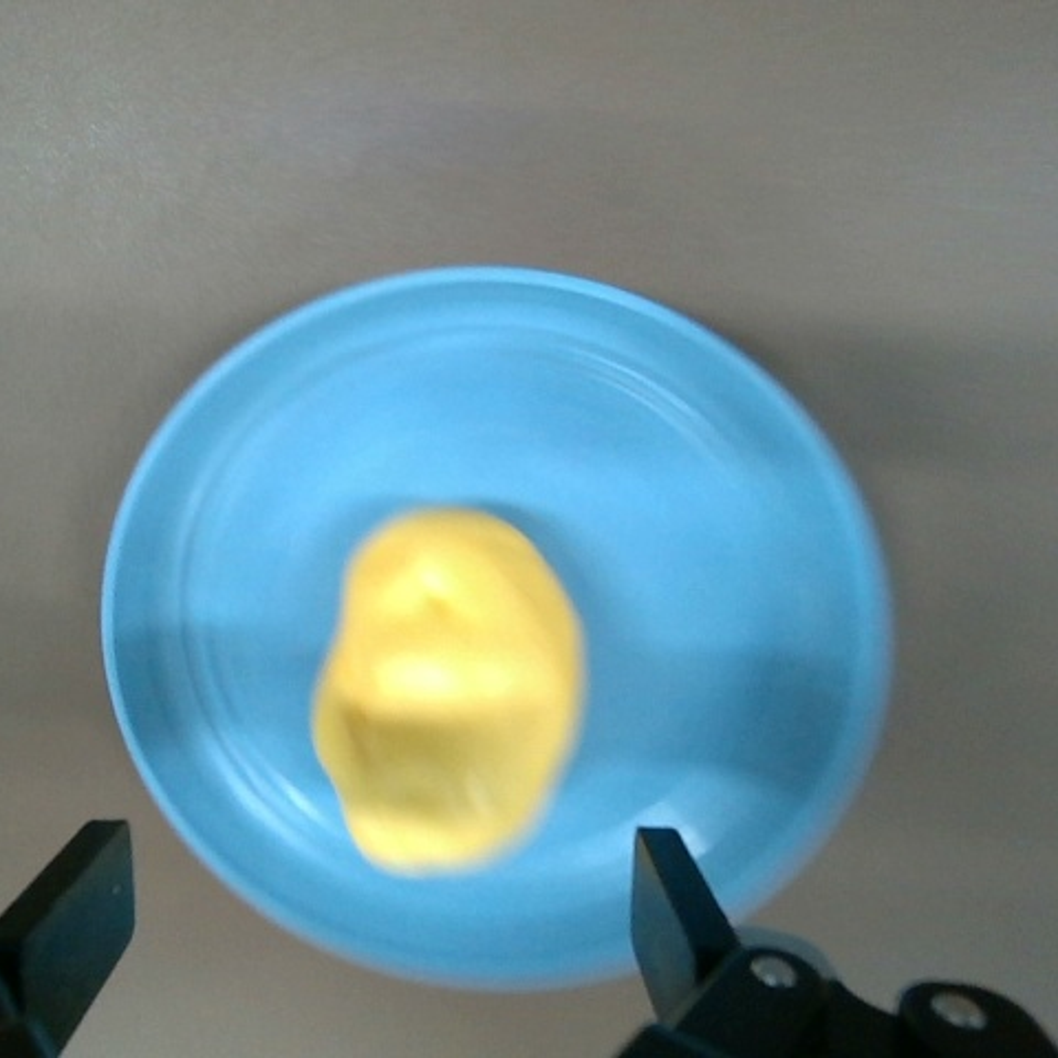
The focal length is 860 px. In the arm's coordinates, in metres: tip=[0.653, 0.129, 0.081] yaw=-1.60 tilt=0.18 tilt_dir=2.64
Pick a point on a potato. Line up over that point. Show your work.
Potato: pixel (446, 686)
Where the gripper would land: (409, 755)
Gap right in the image ≈ 0.008 m
Gap up in the image ≈ 0.018 m
Image right, in the arm's axes = (cos(yaw), sin(yaw)) = (cos(-1.60), sin(-1.60)) = (-0.029, -1.000)
Image up, in the arm's axes = (-sin(yaw), cos(yaw)) = (1.000, -0.029)
Move = gap right × image right + gap up × image up = 0.008 × (-0.029, -1.000) + 0.018 × (1.000, -0.029) = (0.018, -0.009) m
Target = tip + move = (0.653, 0.129) + (0.018, -0.009) = (0.671, 0.120) m
Length of the move = √(0.018² + (-0.009)²) = 0.02012 m
Lined up already (within 0.02 m)? 0.02012 ≥ 0.02, so no
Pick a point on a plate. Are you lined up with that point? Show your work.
Plate: pixel (728, 530)
Where the gripper would land: (409, 755)
Gap right in the image ≈ 0.078 m
Gap up in the image ≈ 0.042 m
Image right, in the arm's axes = (cos(yaw), sin(yaw)) = (cos(-1.60), sin(-1.60)) = (-0.029, -1.000)
Image up, in the arm's axes = (-sin(yaw), cos(yaw)) = (1.000, -0.029)
Move = gap right × image right + gap up × image up = 0.078 × (-0.029, -1.000) + 0.042 × (1.000, -0.029) = (0.040, -0.079) m
Target = tip + move = (0.653, 0.129) + (0.040, -0.079) = (0.693, 0.050) m
Length of the move = √(0.040² + (-0.079)²) = 0.089 m
Lined up (within 0.02 m)? 0.089 ≥ 0.02, so no
